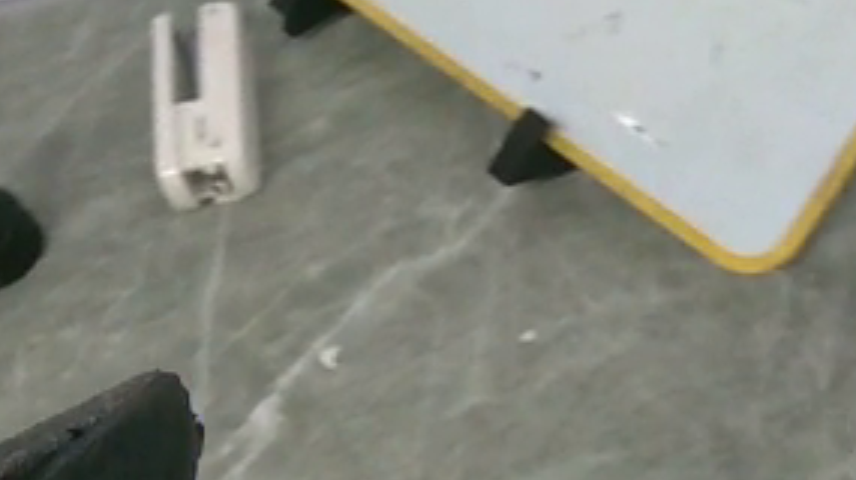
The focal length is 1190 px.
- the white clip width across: 0.041 m
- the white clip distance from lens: 0.508 m
